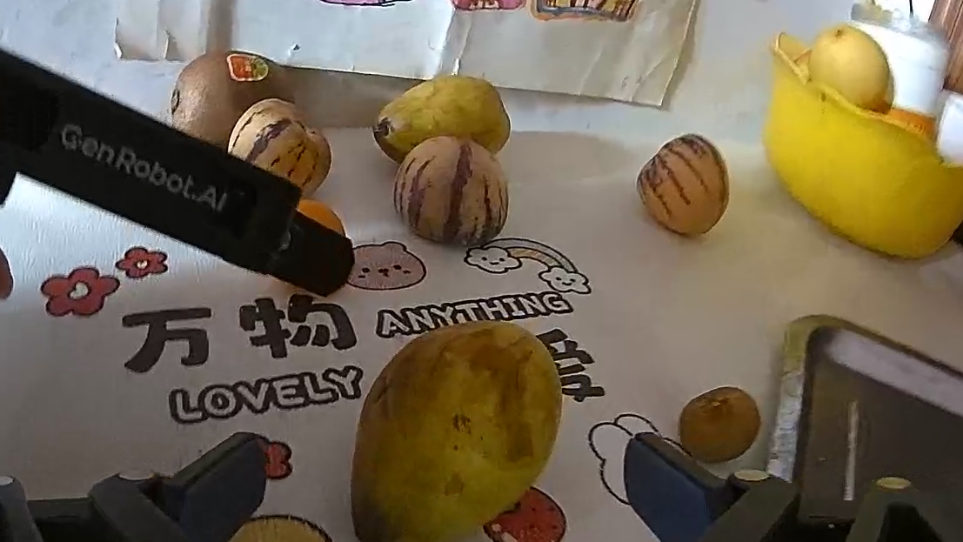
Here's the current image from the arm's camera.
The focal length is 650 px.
Q1. Scrolling through this picture from its lower end, which of the striped pale melon @ [450, 186] or the brown fruit @ [721, 422] do you come across first?
A) the striped pale melon
B) the brown fruit
A1. B)

Q2. If y counts upward from the bottom of the image, does min(y of the brown fruit @ [721, 422], y of the striped pale melon @ [450, 186]) equal the y of the brown fruit @ [721, 422]?
A) no
B) yes
A2. B)

Q3. Tallying items from right to left across the image, does the brown fruit @ [721, 422] get tallied before the striped pale melon @ [450, 186]?
A) yes
B) no
A3. A)

